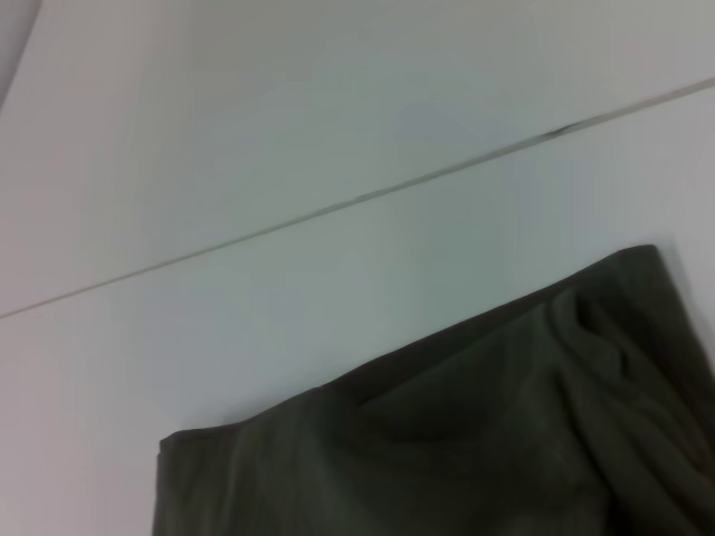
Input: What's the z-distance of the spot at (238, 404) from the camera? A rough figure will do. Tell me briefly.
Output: The spot at (238, 404) is at a depth of 376 millimeters.
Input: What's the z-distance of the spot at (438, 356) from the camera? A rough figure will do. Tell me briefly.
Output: The spot at (438, 356) is at a depth of 306 millimeters.
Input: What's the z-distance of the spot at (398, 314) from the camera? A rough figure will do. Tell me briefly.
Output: The spot at (398, 314) is at a depth of 331 millimeters.
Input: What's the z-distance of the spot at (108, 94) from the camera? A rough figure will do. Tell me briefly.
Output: The spot at (108, 94) is at a depth of 666 millimeters.
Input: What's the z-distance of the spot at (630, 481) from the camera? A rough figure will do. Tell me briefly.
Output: The spot at (630, 481) is at a depth of 234 millimeters.
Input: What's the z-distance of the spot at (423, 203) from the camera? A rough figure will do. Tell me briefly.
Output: The spot at (423, 203) is at a depth of 351 millimeters.
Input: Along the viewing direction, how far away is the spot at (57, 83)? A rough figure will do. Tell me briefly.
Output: From the viewpoint of this photo, the spot at (57, 83) is 762 millimeters away.
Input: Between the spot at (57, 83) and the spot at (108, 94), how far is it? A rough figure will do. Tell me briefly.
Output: The estimated distance from the spot at (57, 83) to the spot at (108, 94) is 139 millimeters.
